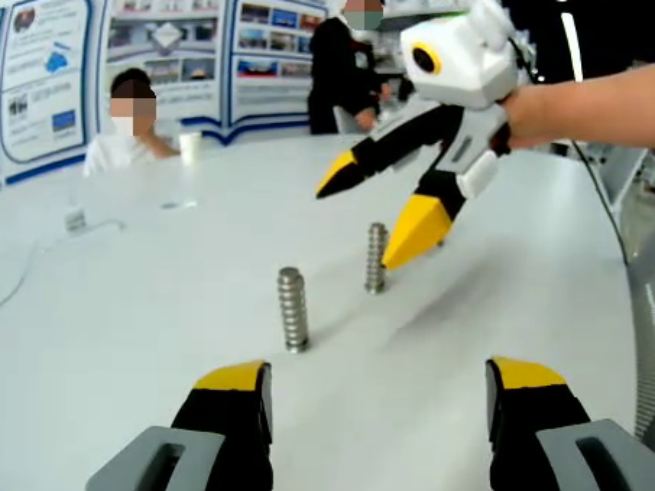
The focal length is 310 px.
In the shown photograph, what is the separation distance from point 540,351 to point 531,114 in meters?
0.18

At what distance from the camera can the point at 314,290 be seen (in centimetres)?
25.5

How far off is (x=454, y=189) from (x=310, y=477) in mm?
174

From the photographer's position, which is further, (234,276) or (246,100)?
(246,100)

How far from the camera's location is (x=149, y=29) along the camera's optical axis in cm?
140.5

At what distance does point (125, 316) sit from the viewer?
21.2 centimetres

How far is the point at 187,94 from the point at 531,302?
228.5cm

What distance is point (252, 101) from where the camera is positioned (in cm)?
220.0

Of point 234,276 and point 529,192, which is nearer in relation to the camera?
point 234,276

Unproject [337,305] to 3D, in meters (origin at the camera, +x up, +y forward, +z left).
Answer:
(-0.047, 0.237, -0.007)

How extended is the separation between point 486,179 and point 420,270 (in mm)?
128

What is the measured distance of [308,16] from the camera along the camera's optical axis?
84.75 inches

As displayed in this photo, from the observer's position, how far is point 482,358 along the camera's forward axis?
0.569 feet

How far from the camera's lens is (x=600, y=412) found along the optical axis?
0.11 meters

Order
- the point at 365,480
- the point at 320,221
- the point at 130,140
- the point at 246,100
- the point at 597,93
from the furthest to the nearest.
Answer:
the point at 246,100, the point at 130,140, the point at 320,221, the point at 597,93, the point at 365,480

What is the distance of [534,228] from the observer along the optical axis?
1.178ft

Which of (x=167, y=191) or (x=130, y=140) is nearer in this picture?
(x=167, y=191)

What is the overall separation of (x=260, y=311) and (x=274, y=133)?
96.79 inches

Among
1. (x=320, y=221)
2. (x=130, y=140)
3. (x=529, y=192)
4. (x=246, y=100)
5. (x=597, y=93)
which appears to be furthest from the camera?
(x=246, y=100)

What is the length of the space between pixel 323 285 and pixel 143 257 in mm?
209

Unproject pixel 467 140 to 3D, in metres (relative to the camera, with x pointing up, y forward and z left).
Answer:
(0.068, 0.175, -0.090)

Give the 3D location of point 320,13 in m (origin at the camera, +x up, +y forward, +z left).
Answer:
(2.079, 2.201, 0.148)

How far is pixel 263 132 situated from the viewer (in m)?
2.38
